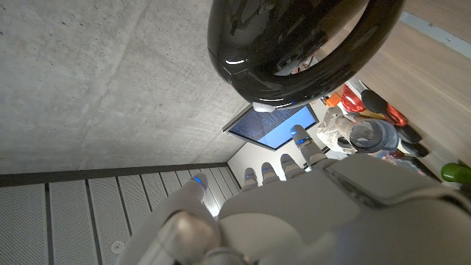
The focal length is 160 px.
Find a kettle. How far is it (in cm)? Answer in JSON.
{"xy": [294, 44], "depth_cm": 18.0}
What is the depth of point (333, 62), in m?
0.143
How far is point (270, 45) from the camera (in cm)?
17.8
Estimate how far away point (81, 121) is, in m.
0.962
